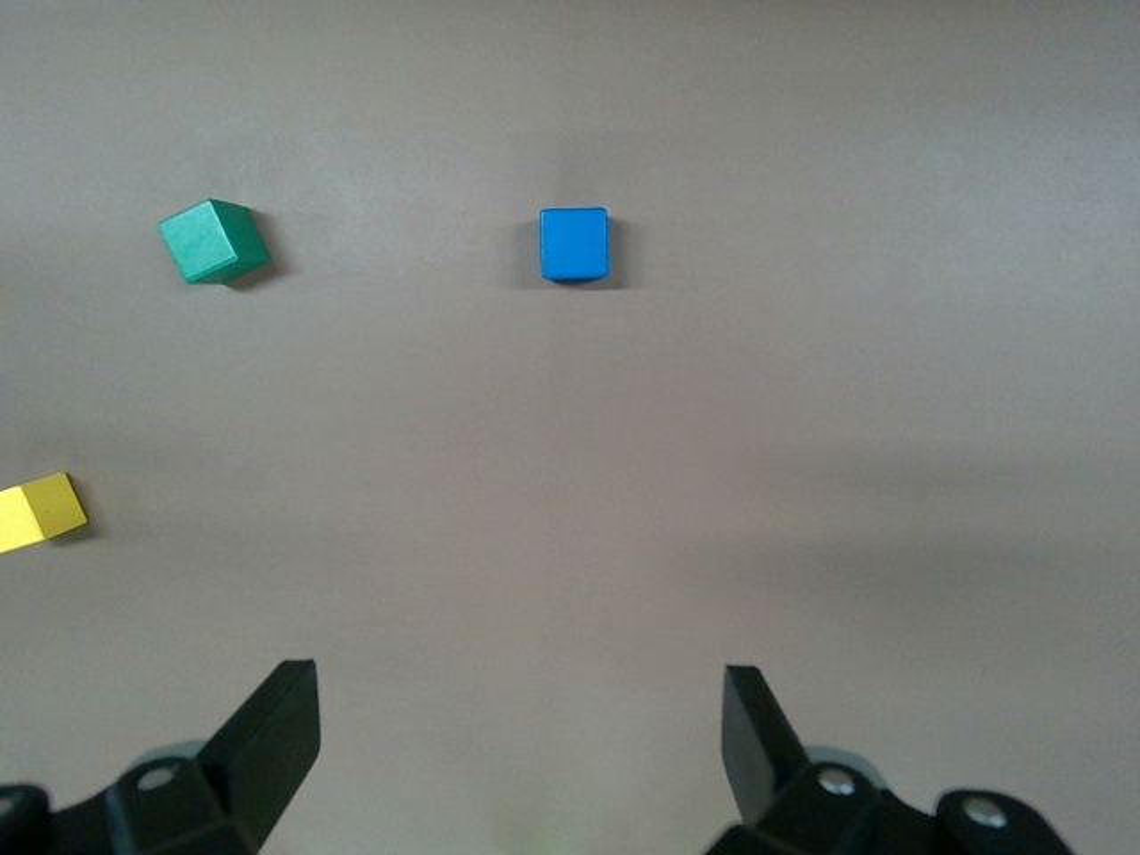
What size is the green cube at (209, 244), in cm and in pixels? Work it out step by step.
True size ≈ 6.6 cm
Edges: (177, 261), (254, 222)
Apparent size = √((254 − 177)² + (261 − 222)²) = 86 px
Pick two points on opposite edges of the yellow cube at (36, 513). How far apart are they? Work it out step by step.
True size ≈ 4.9 cm
Edges: (28, 484), (44, 538)
Apparent size = √((44 − 28)² + (538 − 484)²) = 56 px
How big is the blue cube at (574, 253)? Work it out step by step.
True size ≈ 5.0 cm
Edges: (574, 209), (574, 280)
Apparent size = 280 − 209 = 71 px
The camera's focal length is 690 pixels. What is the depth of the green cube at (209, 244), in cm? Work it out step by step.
Depth = focal length × true size / apparent size = 690 × 6.6 / 86 = 53.0 cm
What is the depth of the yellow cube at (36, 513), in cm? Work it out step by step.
Depth = focal length × true size / apparent size = 690 × 4.9 / 56 = 60.4 cm
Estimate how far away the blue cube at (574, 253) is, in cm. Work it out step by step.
Depth = focal length × true size / apparent size = 690 × 5.0 / 71 = 48.6 cm
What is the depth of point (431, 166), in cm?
54.6
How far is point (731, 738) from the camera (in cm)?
14.3
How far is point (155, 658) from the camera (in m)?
0.652
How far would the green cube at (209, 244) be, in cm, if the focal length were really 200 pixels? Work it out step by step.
Depth = focal length × true size / apparent size = 200 × 6.6 / 86 = 15.3 cm
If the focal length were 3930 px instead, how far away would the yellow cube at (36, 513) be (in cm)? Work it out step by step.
Depth = focal length × true size / apparent size = 3930 × 4.9 / 56 = 343.9 cm
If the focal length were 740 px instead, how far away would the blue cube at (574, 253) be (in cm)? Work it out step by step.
Depth = focal length × true size / apparent size = 740 × 5.0 / 71 = 52.1 cm
